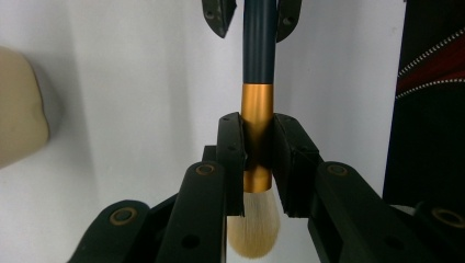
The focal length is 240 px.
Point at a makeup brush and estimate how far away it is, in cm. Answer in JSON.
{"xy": [252, 229], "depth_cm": 9.3}
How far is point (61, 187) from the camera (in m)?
0.212
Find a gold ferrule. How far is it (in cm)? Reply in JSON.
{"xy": [257, 92], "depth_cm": 8.2}
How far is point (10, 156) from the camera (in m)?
0.158
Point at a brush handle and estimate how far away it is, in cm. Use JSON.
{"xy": [260, 12], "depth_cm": 7.8}
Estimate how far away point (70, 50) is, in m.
0.182
